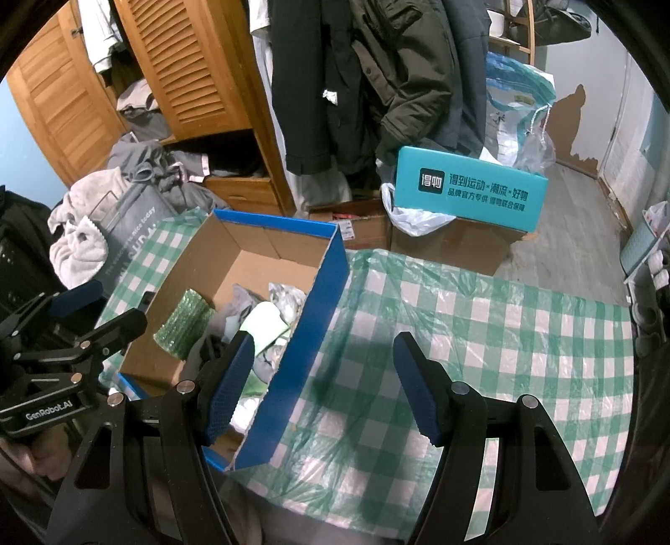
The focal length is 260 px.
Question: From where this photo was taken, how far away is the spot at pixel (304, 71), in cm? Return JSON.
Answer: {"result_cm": 43.2}

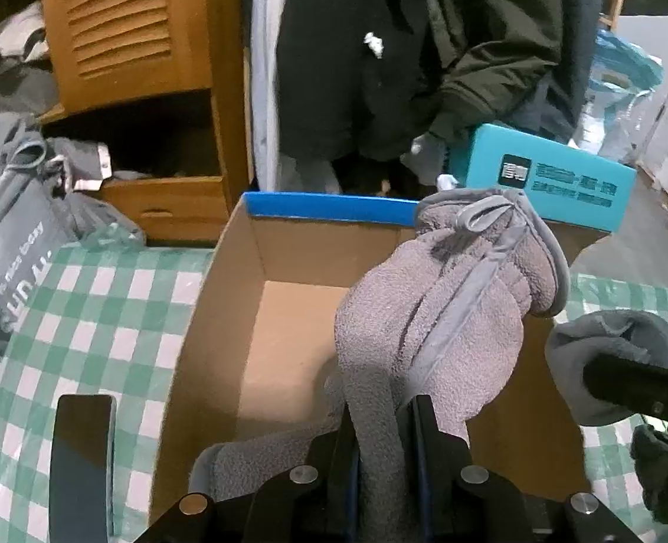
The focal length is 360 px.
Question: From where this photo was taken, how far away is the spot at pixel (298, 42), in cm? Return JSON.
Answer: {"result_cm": 45.0}

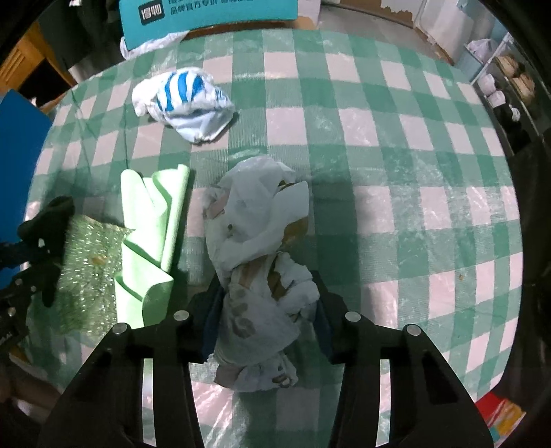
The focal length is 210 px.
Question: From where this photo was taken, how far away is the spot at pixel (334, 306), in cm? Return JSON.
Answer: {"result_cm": 8.5}

